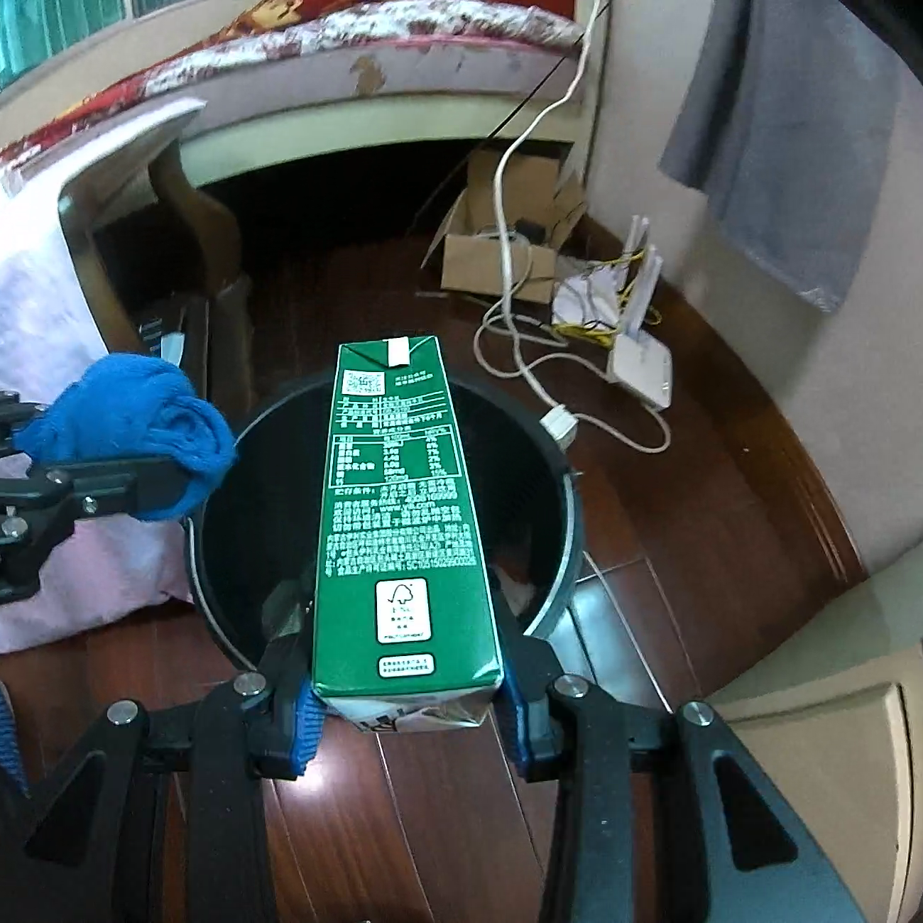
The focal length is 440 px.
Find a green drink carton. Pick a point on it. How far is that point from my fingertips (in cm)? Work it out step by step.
Where the fingertips would meet: pixel (410, 608), depth ~ 12.9 cm
Green drink carton: pixel (402, 512), depth ~ 10.5 cm
Ahead = object depth - fingertip depth = 10.5 - 12.9 = -2.4 cm
Right of the fingertips ~ -0.2 cm
Down from the fingertips ~ -3.1 cm
Straight-line distance = sqrt(ahead**2 + right**2 + down**2) = sqrt((-2.4)**2 + (-0.2)**2 + (-3.1)**2) = 3.9 cm
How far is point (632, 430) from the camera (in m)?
0.57
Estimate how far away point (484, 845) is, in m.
0.33
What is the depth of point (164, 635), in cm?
45.2
